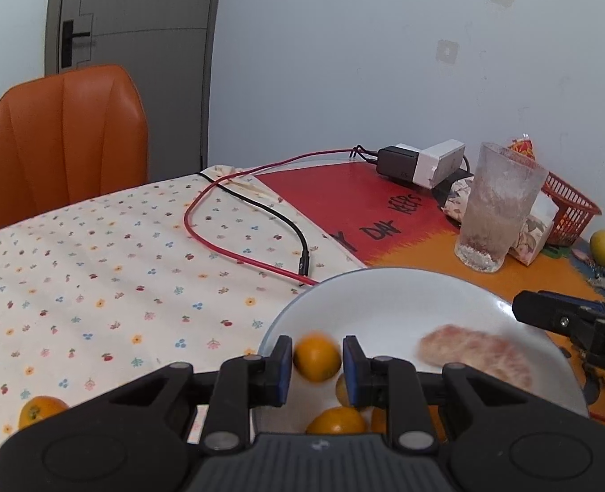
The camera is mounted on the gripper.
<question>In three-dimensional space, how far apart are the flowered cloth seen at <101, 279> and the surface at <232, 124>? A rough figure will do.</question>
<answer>around 145 cm</answer>
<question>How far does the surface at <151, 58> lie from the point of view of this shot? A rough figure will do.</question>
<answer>around 138 cm</answer>
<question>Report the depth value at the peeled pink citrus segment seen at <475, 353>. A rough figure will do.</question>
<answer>around 19 cm</answer>
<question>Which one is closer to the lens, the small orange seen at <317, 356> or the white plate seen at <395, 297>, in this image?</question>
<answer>the small orange</answer>
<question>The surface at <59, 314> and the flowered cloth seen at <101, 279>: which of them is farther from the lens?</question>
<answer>the flowered cloth seen at <101, 279></answer>
